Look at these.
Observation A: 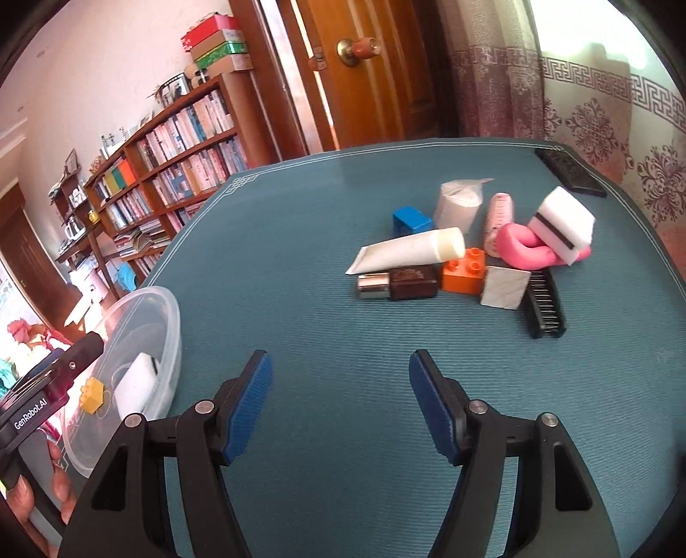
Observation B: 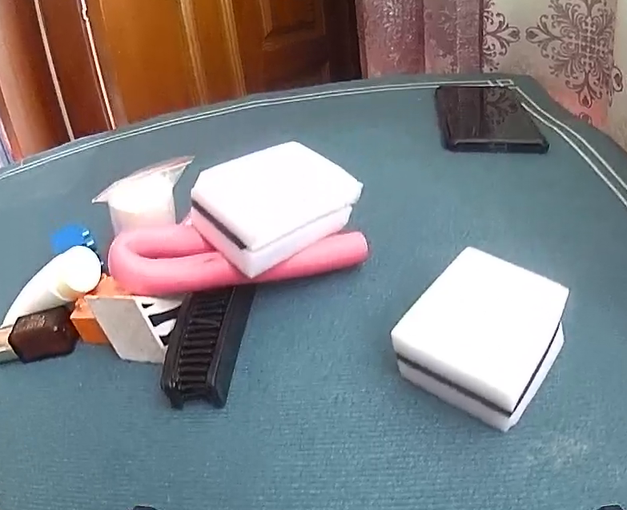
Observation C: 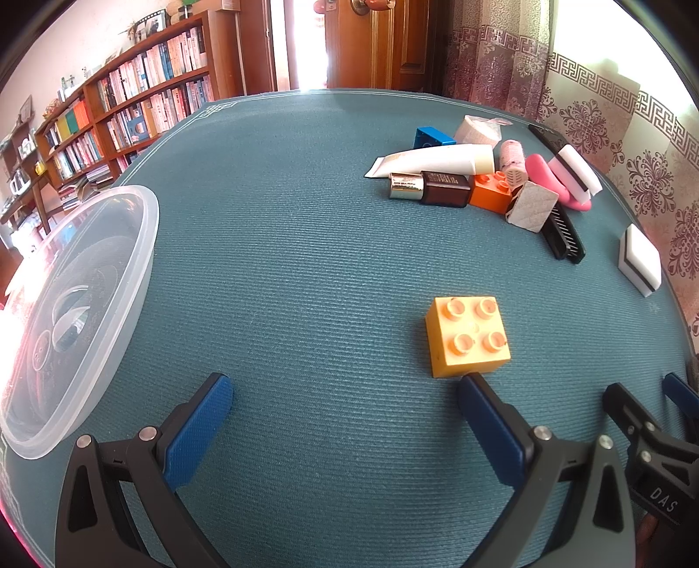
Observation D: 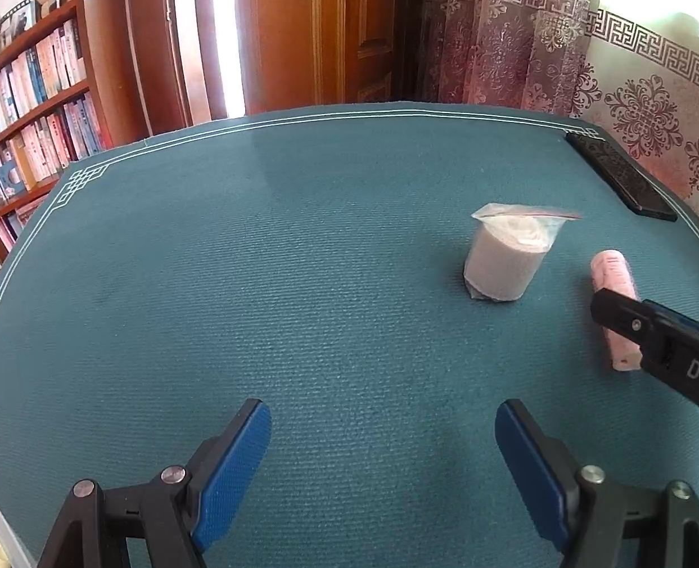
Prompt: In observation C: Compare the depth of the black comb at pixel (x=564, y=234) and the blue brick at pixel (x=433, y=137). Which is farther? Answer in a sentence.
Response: From the camera's viewpoint, the farther of the black comb at pixel (x=564, y=234) and the blue brick at pixel (x=433, y=137) is the blue brick.

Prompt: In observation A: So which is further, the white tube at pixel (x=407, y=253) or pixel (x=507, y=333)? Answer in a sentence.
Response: Between the white tube at pixel (x=407, y=253) and pixel (x=507, y=333), the more distant from the lens is the white tube at pixel (x=407, y=253).

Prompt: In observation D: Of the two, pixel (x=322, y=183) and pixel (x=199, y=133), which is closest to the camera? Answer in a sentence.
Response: Depth-wise, of pixel (x=322, y=183) and pixel (x=199, y=133), the nearer is pixel (x=322, y=183).

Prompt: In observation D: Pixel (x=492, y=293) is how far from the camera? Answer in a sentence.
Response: Pixel (x=492, y=293) is at a depth of 16.9 cm.

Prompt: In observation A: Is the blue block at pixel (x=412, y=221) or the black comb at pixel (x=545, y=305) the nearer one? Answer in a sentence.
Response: Of the blue block at pixel (x=412, y=221) and the black comb at pixel (x=545, y=305), the camera is closer to the black comb.

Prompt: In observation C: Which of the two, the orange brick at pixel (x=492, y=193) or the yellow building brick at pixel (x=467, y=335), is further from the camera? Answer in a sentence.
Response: Between the orange brick at pixel (x=492, y=193) and the yellow building brick at pixel (x=467, y=335), the object deeper in the scene is the orange brick.

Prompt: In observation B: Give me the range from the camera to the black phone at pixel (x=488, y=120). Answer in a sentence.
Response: The picture puts the black phone at pixel (x=488, y=120) at a depth of 37.4 cm.

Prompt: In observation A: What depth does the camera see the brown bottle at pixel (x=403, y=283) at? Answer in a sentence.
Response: The brown bottle at pixel (x=403, y=283) appears at a camera distance of 18.4 cm.

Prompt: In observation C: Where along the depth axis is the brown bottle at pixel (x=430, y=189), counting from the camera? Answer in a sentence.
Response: The brown bottle at pixel (x=430, y=189) is at a depth of 16.5 cm.

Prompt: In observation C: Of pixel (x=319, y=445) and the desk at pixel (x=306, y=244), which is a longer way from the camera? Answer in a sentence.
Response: Of the two, pixel (x=319, y=445) and the desk at pixel (x=306, y=244), the farther is the desk at pixel (x=306, y=244).

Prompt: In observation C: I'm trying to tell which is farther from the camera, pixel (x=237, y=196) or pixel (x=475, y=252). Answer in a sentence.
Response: For pixel (x=237, y=196) versus pixel (x=475, y=252), the deeper object is pixel (x=237, y=196).

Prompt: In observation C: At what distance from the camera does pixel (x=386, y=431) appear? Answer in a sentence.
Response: The depth of pixel (x=386, y=431) is 9.8 cm.

